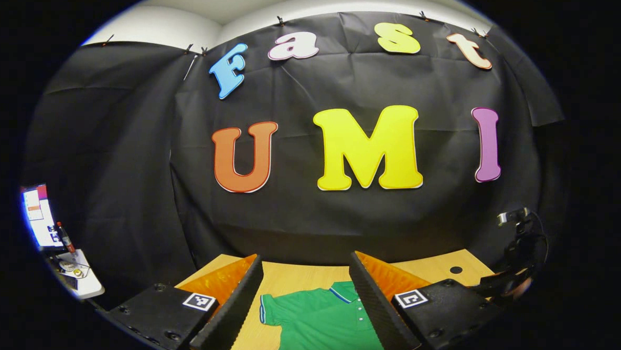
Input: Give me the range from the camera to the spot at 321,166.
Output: Its depth is about 21.0 inches.
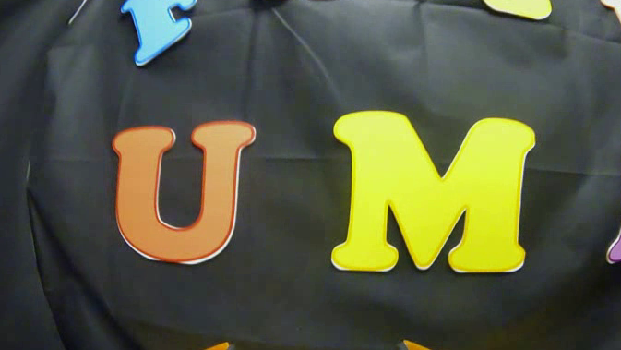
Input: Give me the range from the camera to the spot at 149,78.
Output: Its depth is about 10.8 inches.
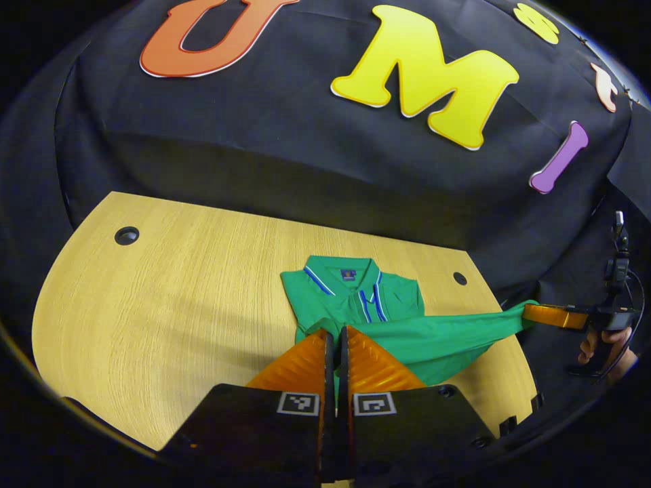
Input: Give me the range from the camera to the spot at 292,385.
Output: Its depth is about 3.3 inches.
